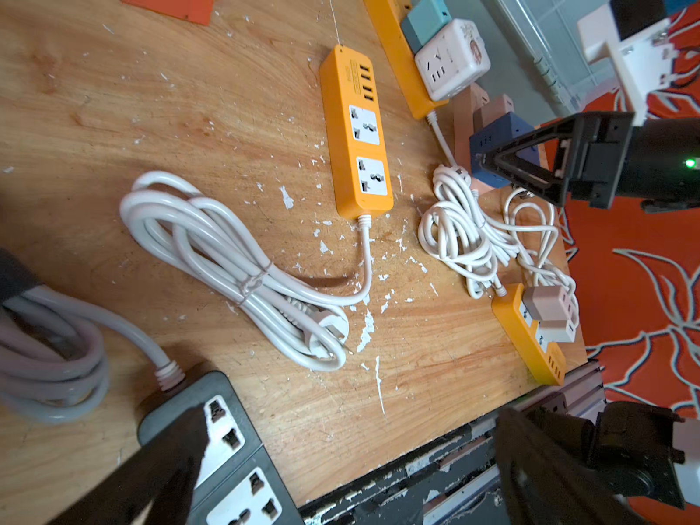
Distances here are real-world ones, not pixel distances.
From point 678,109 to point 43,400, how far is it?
874 mm

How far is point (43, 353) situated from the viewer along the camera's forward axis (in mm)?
129

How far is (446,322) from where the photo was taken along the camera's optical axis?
34.9 centimetres

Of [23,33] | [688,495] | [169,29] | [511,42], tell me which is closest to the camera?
[23,33]

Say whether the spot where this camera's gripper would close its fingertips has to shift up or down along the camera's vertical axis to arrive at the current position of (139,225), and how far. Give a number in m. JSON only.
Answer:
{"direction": "up", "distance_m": 0.067}

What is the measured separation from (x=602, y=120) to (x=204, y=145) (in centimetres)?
30.7

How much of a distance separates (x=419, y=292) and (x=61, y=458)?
297mm

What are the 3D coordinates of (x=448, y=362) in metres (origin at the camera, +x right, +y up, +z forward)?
(0.112, -0.106, 0.341)

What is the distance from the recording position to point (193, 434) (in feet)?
0.299

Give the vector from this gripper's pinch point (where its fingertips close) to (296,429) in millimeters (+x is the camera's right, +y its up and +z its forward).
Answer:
(-40, -72, 132)

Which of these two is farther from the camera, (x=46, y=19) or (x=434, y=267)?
(x=434, y=267)

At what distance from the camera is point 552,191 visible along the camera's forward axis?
27.2 centimetres

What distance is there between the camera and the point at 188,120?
0.215m

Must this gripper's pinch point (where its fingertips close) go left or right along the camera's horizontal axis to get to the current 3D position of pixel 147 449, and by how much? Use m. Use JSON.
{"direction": "left", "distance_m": 0.050}

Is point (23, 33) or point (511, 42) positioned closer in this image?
point (23, 33)

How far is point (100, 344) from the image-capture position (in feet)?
0.482

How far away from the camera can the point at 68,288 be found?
0.165 m

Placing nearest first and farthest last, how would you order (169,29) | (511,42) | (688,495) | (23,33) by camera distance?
1. (23,33)
2. (169,29)
3. (688,495)
4. (511,42)

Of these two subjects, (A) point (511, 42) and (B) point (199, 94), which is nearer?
(B) point (199, 94)

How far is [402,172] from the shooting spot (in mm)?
347

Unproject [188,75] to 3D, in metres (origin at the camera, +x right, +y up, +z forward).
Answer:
(-0.124, 0.135, 0.220)

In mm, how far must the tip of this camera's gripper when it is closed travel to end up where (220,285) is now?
123

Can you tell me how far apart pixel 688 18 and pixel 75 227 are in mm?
907

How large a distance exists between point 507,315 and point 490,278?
7.9 cm

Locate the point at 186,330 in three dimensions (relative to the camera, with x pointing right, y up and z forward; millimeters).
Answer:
(-109, -42, 196)

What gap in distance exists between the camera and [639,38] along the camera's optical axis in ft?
0.685

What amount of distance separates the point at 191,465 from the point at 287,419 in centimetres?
14.6
